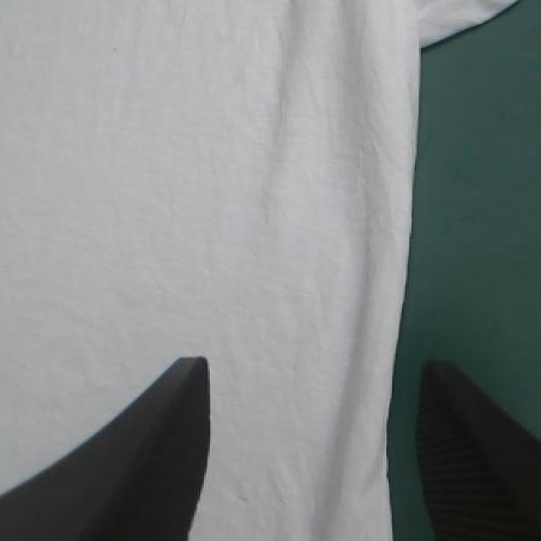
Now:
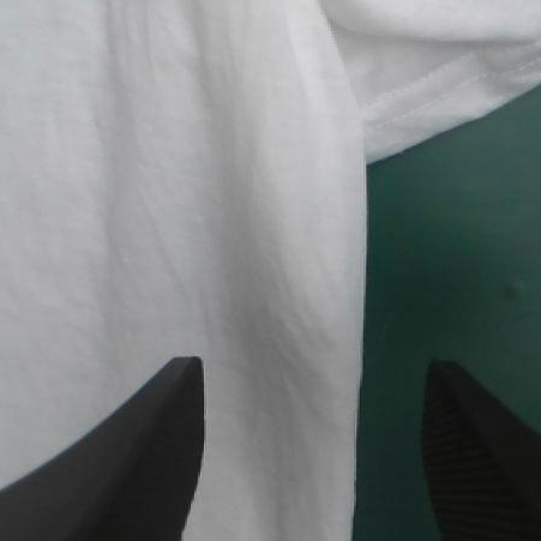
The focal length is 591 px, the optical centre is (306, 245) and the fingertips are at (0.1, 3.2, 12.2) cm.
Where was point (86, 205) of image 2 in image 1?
[269, 78]
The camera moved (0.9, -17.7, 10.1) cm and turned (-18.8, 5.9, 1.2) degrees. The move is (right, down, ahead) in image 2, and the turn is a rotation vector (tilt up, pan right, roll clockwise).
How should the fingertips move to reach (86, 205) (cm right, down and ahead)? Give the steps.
In image 1: (269, 78)
Lens distortion: small
Without the rotation = (269, 78) rotated by (18.8, -5.9, -1.2) degrees = (189, -165)
Shift in y = -165 - 205 = -370 px
Pixels from centre = -165 - 245 = -410 px
Depth = (focal length · move down - pixels from centre · move ahead) / shift = (591 · (-17.7) - (-410) · 10.1) / (-370) = (-10460.7 - (-4141)) / (-370) = -6319.7 / (-370) = 17.1 cm
Right of the camera = (x - centre x) · depth / focal length = (86 - 306) · 17.1 / 591 = -6.4 cm
Down from the camera = (y - centre y) · depth / focal length = (205 - 245) · 17.1 / 591 = -1.2 cm
Offset = (right, down, depth) - fingertips = (-6.4, -1.2, 17.1) - (0.1, 3.2, 12.2) = (-6.5, -4.4, 4.9) cm
Between the fingers? no
